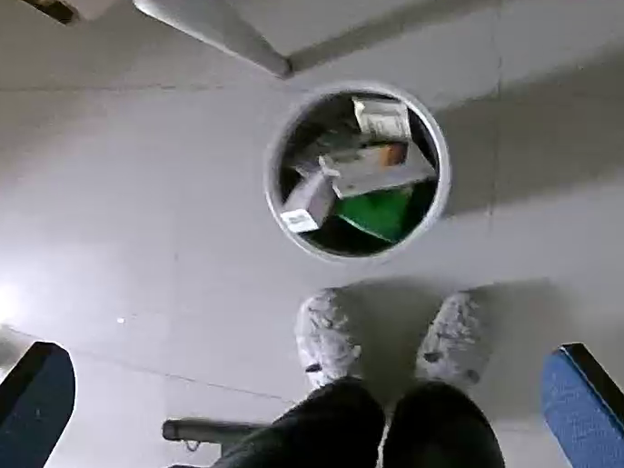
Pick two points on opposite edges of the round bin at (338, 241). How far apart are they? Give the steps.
True span ≈ 23.3 cm
Edge pixels: (358, 82), (358, 260)
Span in the image = 260 - 82 = 178 px
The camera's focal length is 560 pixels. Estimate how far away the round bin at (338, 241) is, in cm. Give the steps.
Depth = focal length · true span / span in the image = 560 · 23.3 / 178 = 73.3 cm
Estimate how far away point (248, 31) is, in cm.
78.3
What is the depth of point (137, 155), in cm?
110.7
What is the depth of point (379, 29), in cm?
98.4
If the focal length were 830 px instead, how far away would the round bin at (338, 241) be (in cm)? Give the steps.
Depth = focal length · true span / span in the image = 830 · 23.3 / 178 = 108.6 cm
